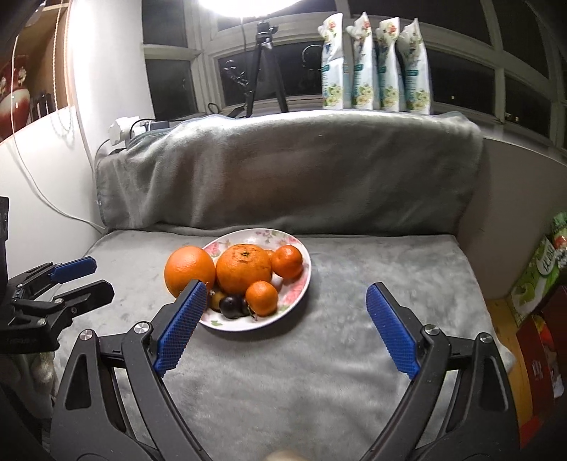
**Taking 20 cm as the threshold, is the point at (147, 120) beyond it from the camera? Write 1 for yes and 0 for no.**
1

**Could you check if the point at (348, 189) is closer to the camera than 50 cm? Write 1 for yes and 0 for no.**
1

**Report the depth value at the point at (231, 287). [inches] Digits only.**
9.6

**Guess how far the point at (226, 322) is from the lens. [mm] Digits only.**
223

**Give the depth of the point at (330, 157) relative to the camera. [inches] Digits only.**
11.6

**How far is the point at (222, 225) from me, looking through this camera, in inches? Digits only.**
16.2

